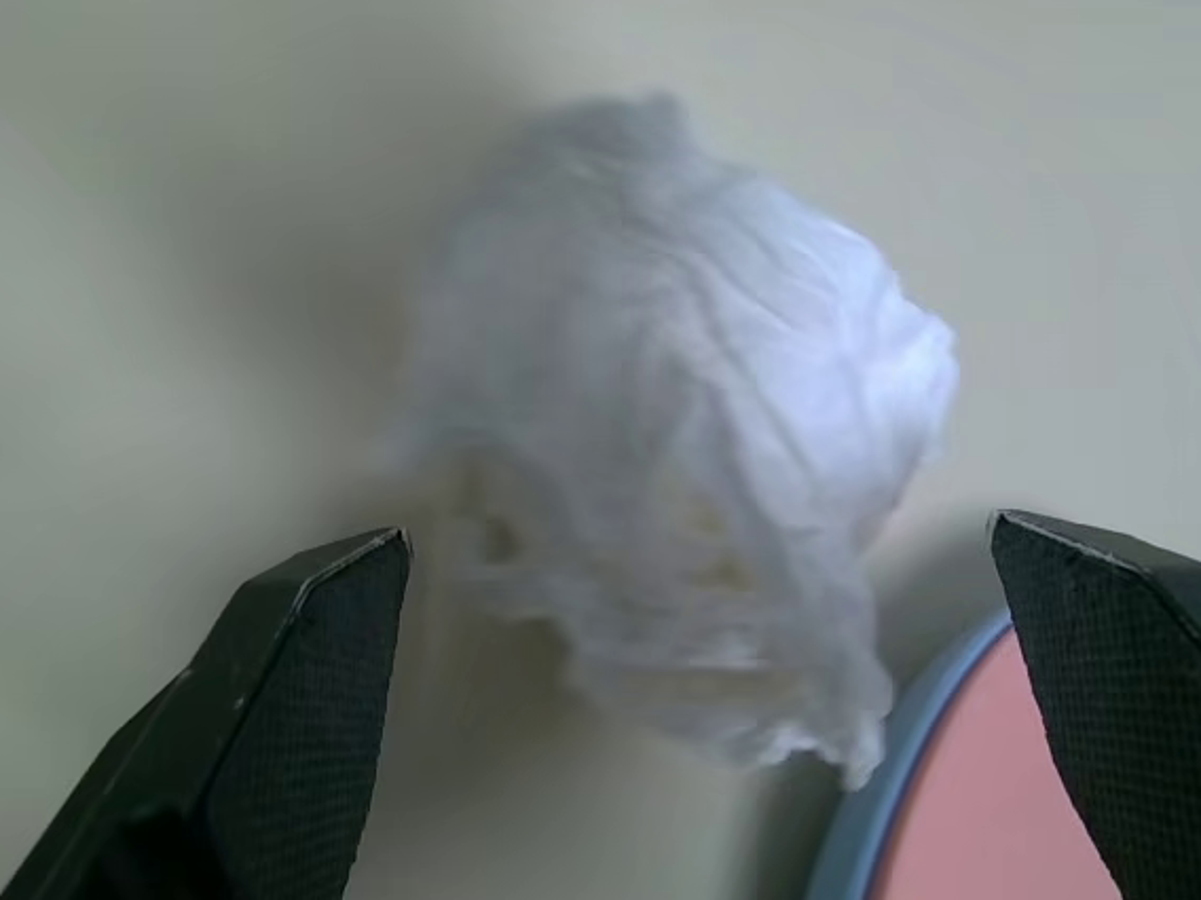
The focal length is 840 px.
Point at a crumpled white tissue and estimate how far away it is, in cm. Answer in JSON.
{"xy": [677, 514], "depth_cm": 8.6}
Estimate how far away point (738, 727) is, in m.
0.098
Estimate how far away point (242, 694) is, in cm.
6.2
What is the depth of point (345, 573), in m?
0.080
